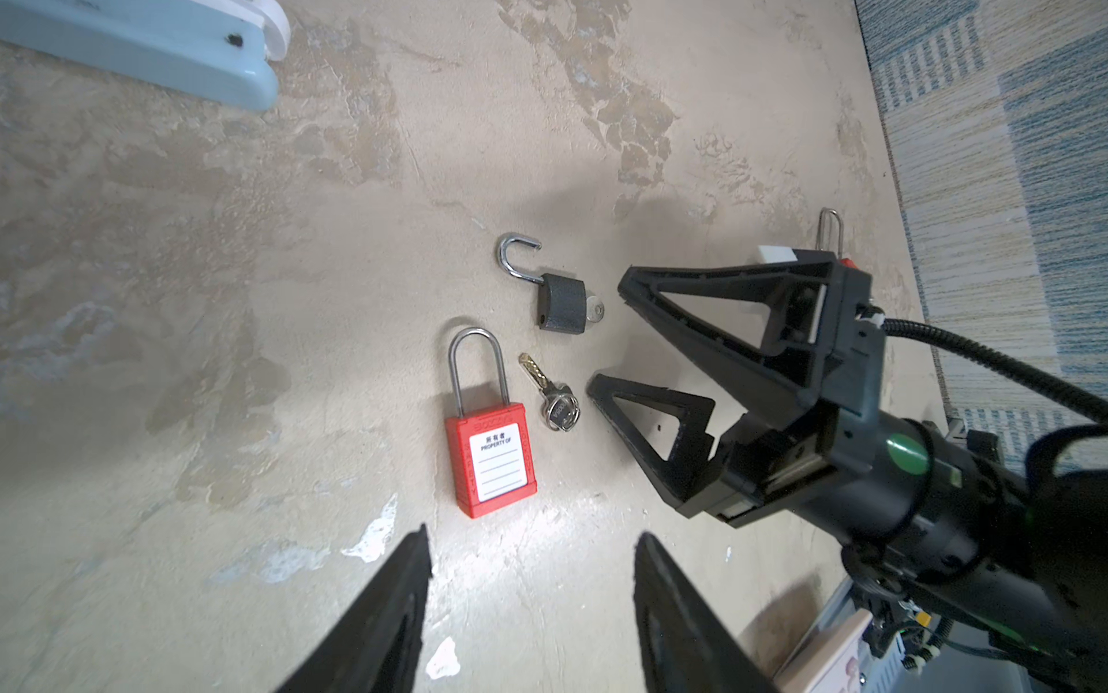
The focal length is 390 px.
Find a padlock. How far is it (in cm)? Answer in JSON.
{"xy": [490, 443], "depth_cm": 19.4}
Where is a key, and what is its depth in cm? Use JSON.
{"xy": [560, 408], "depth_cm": 23.8}
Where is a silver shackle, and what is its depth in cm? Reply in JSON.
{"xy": [471, 330], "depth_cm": 21.3}
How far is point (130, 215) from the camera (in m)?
0.153
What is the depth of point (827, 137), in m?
0.457
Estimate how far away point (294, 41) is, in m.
0.187
